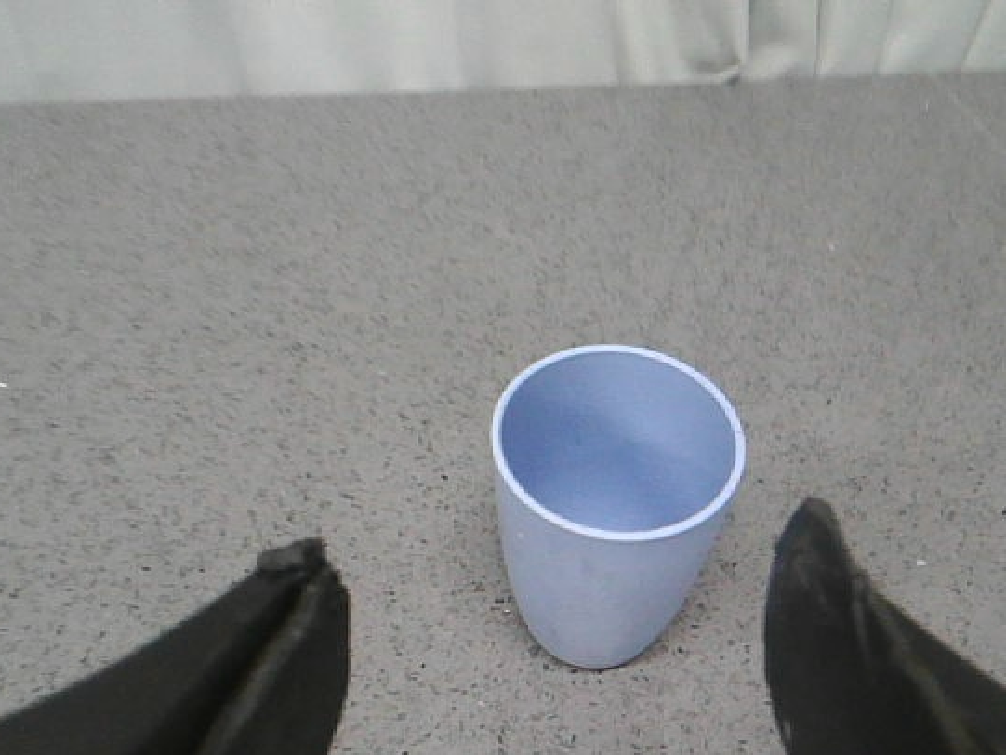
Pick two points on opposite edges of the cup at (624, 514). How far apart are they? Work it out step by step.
Real span ≈ 11.2 cm
Edge pixels: (608, 344), (638, 653)
Span in pixels = √((638 - 608)² + (653 - 344)²) = 310 px
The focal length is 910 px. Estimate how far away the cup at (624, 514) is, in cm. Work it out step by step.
Depth = focal length × real span / span in pixels = 910 × 11.2 / 310 = 32.9 cm
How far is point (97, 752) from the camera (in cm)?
6.7
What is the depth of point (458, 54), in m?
0.612
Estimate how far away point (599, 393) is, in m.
0.316
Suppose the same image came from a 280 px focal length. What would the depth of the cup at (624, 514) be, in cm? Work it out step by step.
Depth = focal length × real span / span in pixels = 280 × 11.2 / 310 = 10.1 cm
